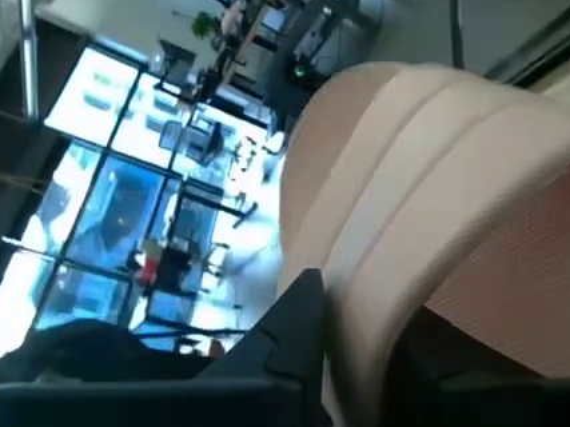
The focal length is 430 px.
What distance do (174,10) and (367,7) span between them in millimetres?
2482

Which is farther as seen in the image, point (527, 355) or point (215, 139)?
point (215, 139)

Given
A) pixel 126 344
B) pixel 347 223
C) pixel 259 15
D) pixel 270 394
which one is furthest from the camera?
pixel 259 15

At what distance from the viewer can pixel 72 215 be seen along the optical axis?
451.1cm

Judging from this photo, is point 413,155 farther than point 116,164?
No

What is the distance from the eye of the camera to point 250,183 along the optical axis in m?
4.970

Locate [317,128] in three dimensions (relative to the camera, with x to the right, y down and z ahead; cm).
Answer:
(1.2, -3.2, 16.4)

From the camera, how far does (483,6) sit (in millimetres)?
2090

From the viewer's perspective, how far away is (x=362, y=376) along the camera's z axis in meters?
0.082

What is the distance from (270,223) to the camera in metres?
3.954

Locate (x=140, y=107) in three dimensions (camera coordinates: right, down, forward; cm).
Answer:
(-162.8, -120.6, 501.2)

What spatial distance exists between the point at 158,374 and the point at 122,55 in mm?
5184

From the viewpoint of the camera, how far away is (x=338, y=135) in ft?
0.508

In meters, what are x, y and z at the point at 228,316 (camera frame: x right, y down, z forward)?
(-0.507, 0.948, 4.019)

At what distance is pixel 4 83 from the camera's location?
4586mm

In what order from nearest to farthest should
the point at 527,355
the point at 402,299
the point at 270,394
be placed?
the point at 270,394 → the point at 402,299 → the point at 527,355

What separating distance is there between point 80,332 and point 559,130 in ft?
1.648

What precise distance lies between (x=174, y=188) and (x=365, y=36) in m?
2.650

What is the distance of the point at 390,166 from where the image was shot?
3.94 inches

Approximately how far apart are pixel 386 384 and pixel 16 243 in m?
4.937

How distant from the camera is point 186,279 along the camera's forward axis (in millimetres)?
4570

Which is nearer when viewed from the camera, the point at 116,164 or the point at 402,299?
the point at 402,299

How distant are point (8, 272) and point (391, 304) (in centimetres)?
494.0
